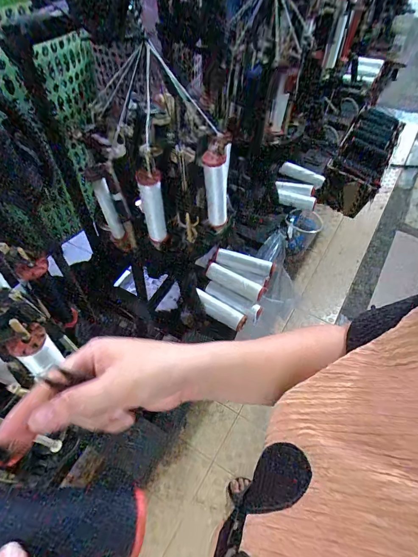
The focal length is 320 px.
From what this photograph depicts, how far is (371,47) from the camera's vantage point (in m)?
1.004

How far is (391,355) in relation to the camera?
24.5cm

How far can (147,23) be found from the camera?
22.79 inches

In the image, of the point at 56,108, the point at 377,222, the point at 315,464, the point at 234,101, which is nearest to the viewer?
the point at 315,464

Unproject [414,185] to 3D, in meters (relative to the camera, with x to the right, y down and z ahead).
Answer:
(1.058, -0.479, 1.671)

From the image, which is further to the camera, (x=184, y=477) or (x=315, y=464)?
(x=184, y=477)

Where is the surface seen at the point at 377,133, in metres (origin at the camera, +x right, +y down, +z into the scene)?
(0.578, -0.497, 1.113)

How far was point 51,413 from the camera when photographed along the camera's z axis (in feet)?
0.725

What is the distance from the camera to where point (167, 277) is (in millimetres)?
712

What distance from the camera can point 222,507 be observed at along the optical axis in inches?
44.07

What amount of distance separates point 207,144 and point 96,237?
0.279m

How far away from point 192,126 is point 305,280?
1.175 metres

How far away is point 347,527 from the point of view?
0.610 feet

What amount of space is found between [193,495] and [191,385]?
3.630 feet

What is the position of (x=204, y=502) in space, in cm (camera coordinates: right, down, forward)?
(-1.6, 78.3, 113.4)

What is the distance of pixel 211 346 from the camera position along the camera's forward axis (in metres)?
0.302

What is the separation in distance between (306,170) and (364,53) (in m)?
0.416

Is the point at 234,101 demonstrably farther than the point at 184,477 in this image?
No

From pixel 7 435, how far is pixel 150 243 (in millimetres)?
458

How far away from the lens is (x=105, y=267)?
698 mm

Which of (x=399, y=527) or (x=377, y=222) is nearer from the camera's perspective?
(x=399, y=527)

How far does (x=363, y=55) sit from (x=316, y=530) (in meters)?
1.260

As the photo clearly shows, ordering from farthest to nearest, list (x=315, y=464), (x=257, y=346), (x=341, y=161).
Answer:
(x=341, y=161) > (x=257, y=346) > (x=315, y=464)
